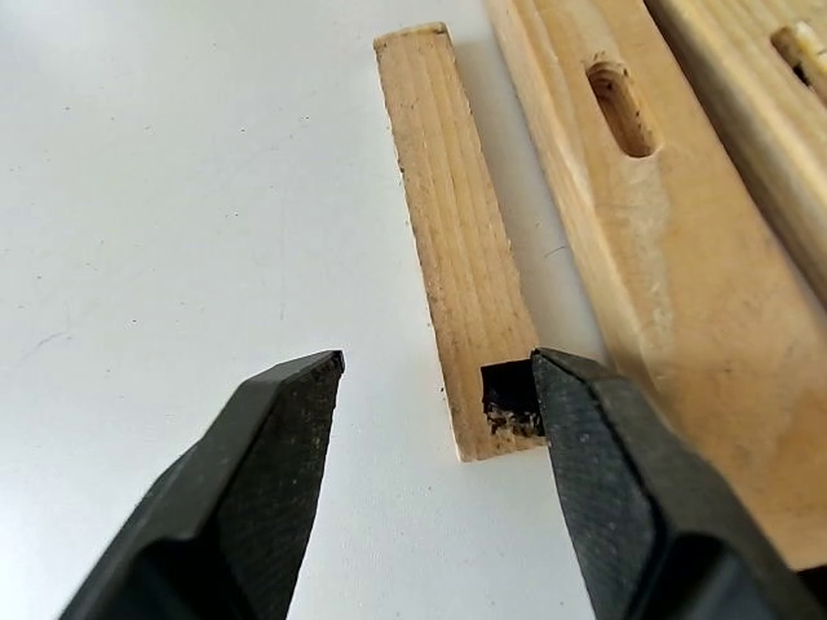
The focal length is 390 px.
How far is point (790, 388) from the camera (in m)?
0.084
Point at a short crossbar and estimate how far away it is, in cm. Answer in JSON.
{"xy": [452, 244], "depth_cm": 11.6}
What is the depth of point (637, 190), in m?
0.101
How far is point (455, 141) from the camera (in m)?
0.127
